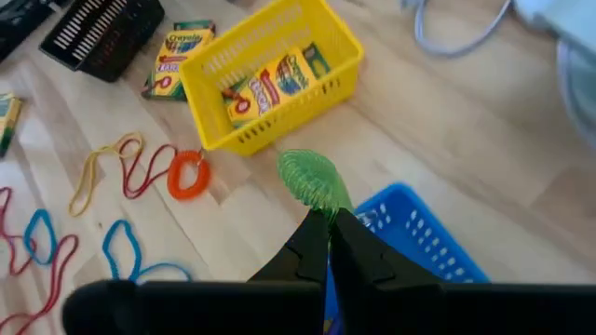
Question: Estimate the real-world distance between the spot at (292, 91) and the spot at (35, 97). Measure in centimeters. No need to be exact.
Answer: 45 centimeters

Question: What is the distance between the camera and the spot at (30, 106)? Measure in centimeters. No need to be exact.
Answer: 47 centimeters

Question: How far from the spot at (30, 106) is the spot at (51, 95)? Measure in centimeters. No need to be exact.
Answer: 4 centimeters

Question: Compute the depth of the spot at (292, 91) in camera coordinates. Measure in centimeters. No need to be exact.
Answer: 30 centimeters

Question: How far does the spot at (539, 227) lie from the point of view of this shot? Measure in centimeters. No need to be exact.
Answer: 21 centimeters

